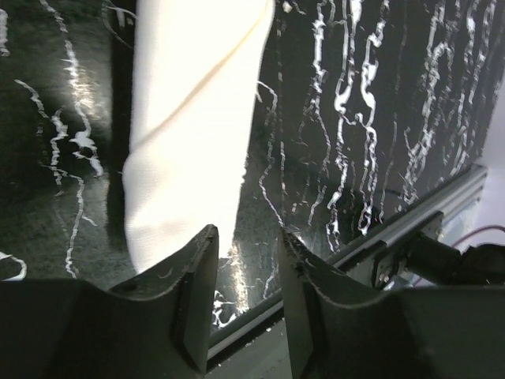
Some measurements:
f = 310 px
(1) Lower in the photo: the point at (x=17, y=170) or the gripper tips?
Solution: The gripper tips
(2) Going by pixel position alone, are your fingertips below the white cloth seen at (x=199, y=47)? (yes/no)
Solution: Yes
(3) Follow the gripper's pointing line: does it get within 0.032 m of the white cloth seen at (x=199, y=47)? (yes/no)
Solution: No
